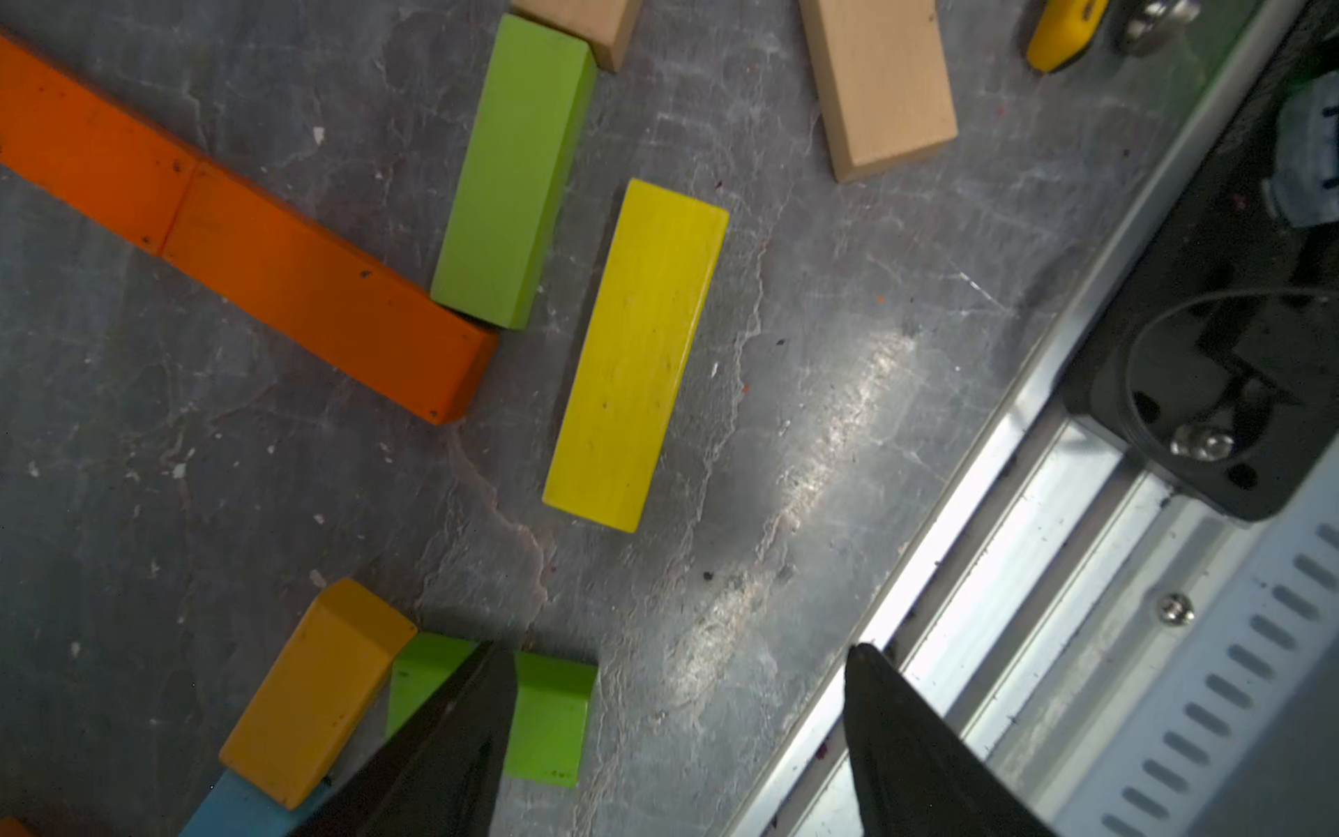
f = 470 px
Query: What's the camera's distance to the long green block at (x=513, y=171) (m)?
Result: 0.127 m
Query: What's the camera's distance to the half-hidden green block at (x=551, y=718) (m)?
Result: 0.138 m
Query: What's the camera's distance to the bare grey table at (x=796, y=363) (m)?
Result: 0.142 m
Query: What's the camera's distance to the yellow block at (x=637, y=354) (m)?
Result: 0.129 m
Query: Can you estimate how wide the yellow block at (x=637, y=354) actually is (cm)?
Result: 2.9 cm
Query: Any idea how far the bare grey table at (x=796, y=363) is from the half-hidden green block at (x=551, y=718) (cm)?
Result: 12.3 cm
